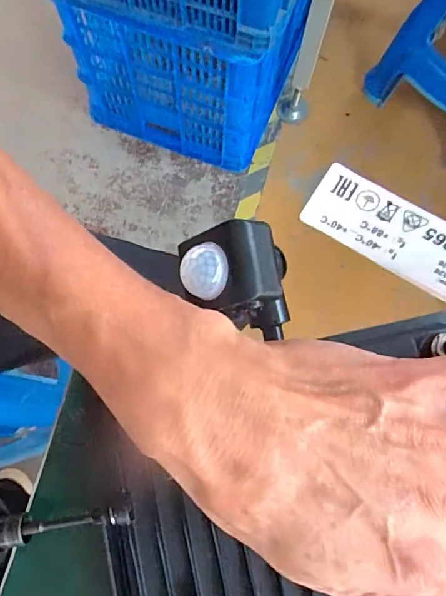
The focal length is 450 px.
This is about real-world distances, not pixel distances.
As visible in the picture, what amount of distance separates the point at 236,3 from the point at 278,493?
2.397 ft

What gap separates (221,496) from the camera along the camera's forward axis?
14.6 centimetres

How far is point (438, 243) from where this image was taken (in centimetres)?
15.4

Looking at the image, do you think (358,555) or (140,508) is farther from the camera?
(140,508)

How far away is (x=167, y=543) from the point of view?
0.19 m

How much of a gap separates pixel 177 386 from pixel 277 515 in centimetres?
5.2

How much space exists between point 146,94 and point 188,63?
0.564 ft

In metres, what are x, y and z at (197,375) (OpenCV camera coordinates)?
(-0.009, 0.026, 0.151)

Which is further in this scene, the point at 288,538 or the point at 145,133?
the point at 145,133

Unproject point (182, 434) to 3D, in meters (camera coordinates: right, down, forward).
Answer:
(-0.014, 0.044, 0.145)

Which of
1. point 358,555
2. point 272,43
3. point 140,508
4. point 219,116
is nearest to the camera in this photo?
point 358,555

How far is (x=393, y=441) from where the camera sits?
0.16 meters

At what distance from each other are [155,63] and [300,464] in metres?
0.90

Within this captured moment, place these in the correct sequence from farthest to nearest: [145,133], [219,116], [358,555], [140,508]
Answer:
[145,133], [219,116], [140,508], [358,555]

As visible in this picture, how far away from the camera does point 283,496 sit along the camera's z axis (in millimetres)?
143

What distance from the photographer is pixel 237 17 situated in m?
0.70

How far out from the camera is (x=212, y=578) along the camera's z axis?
184 mm

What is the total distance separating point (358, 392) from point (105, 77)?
1.00 meters

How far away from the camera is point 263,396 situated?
15.2 centimetres

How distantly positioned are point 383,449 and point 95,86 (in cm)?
105.8

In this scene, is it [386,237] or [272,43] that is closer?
[386,237]

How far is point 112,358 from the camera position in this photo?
0.496 ft

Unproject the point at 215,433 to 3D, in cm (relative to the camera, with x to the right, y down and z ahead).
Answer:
(-0.3, 4.4, 14.5)
